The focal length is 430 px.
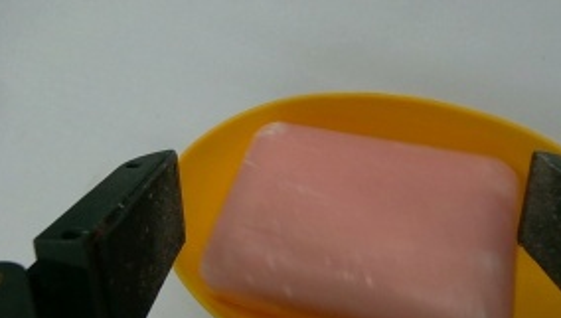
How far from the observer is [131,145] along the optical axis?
0.717ft

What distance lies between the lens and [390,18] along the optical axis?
0.648 feet

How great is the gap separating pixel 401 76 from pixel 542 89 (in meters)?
0.06

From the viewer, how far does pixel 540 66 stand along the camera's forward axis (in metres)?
0.17

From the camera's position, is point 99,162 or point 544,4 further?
point 99,162

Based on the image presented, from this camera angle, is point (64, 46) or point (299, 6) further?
point (64, 46)

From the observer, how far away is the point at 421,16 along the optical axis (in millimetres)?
192

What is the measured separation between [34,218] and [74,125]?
5.1 cm

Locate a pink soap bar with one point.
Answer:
(362, 234)

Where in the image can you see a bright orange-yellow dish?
[392,119]

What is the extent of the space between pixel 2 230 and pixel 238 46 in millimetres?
149

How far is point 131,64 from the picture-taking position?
0.24 m

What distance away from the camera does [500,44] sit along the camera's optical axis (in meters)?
0.17

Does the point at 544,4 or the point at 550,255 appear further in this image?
the point at 544,4

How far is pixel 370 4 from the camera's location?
0.20m

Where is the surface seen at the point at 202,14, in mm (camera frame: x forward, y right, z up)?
(238, -42, 79)

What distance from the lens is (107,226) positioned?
0.231ft

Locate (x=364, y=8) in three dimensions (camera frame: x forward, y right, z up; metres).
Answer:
(0.204, 0.041, 0.073)
